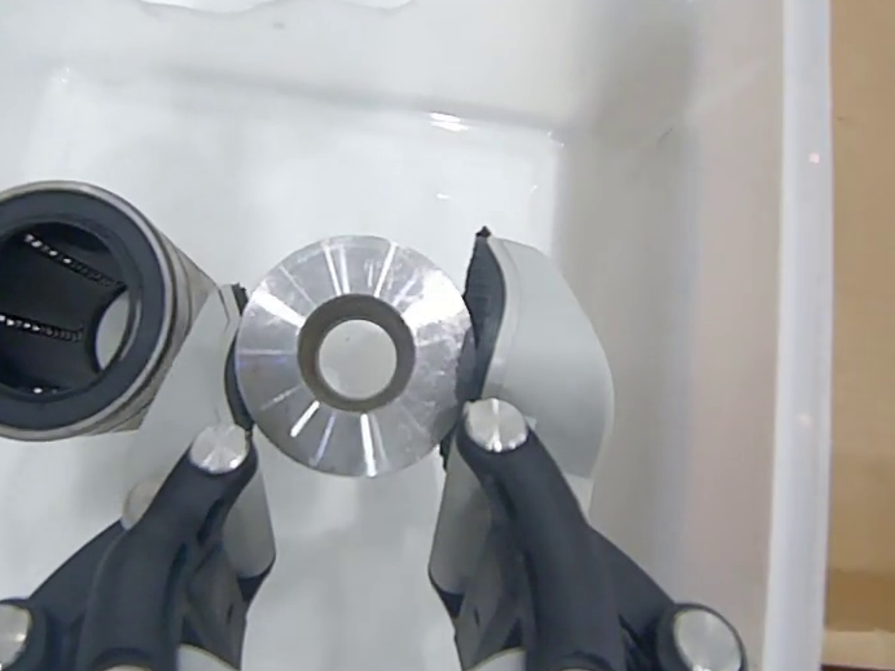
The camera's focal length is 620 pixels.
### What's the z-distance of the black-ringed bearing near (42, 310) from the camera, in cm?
14.5

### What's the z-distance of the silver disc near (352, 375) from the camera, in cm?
11.0

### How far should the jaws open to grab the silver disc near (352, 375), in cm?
3.9

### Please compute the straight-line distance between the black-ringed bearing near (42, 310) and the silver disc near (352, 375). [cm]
8.4

